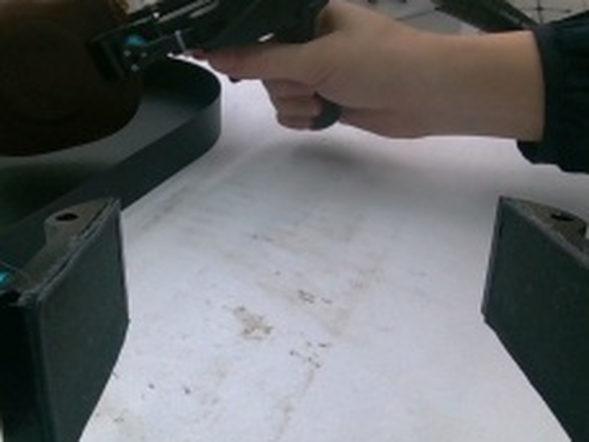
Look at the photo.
- Estimate the camera's range to the spot at pixel (538, 273). Report lengths in centimeters. No need to be exact. Leave out the unit.
= 10
- How far does the spot at pixel (29, 183) lie from the point of view of this shot, in centimeters? No need to be exact. Leave out the unit.
= 33
- Depth reading at the spot at pixel (21, 283), in centimeters? No need to be exact. Leave out the unit.
= 7
- How much farther off is the spot at pixel (369, 209) than the spot at pixel (387, 407), in centimeters? No need to be exact. Leave out the unit.
= 11
- What's the range from the camera to the spot at pixel (356, 44), in centimeters? No need to be exact. Leave out the unit.
= 32
- What's the depth of the spot at pixel (381, 68) in this frame, in centimeters? No need to be exact. Leave out the unit.
= 32
